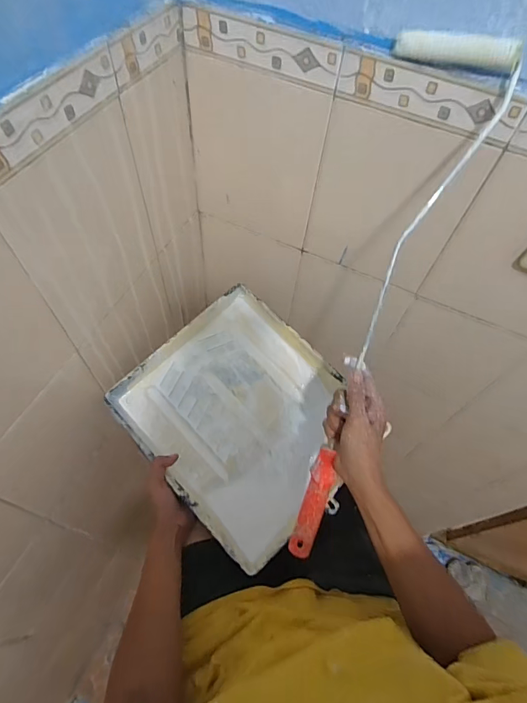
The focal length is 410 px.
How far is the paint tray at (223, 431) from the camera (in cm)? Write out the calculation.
Edges: (135, 368), (286, 543)
Actual span ~ 35.7 cm
Apparent span = sqrt((286 - 135)**2 + (543 - 368)**2) = 231 px
Distance = focal length * actual span / apparent span = 410 * 35.7 / 231 = 63.4 cm
